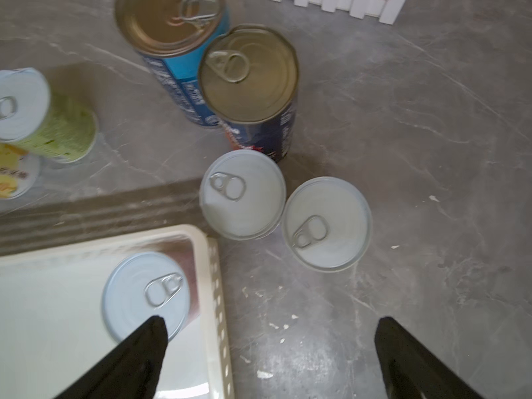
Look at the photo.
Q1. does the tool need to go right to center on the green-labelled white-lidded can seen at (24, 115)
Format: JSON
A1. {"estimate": false}

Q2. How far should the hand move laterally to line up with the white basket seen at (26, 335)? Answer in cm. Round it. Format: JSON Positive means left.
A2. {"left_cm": 27}

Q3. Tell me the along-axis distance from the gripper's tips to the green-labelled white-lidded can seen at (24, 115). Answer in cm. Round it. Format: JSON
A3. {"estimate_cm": 17}

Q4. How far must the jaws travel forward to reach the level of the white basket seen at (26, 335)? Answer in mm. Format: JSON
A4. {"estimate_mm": 93}

